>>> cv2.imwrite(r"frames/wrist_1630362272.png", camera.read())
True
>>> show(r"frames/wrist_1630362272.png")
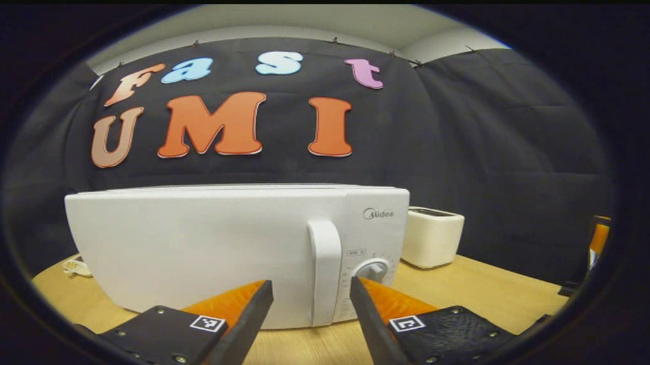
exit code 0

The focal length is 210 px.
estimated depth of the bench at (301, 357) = 12.1 centimeters.
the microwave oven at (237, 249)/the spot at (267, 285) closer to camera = The spot at (267, 285).
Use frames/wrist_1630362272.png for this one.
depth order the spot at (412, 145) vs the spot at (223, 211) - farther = The spot at (412, 145).
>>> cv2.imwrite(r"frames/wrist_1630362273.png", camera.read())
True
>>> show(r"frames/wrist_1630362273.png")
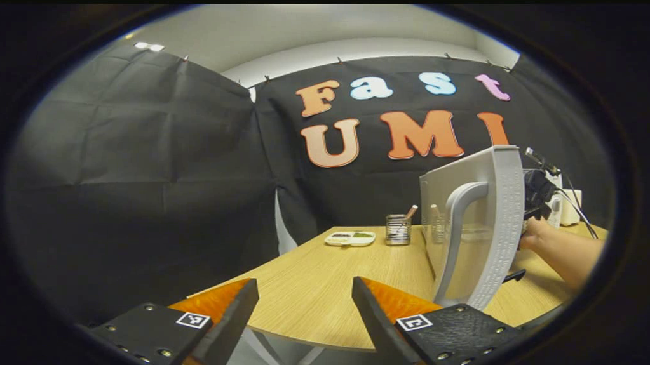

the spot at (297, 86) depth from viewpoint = 123.6 centimeters.
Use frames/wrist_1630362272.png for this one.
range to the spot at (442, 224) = 30.2 centimeters.
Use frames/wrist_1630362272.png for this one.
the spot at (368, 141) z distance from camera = 60.0 centimeters.
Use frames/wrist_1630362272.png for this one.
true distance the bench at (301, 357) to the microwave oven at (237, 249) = 13.8 centimeters.
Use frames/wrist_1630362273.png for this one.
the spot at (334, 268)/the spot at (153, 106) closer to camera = The spot at (334, 268).
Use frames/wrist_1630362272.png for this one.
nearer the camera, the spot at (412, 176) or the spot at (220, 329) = The spot at (220, 329).
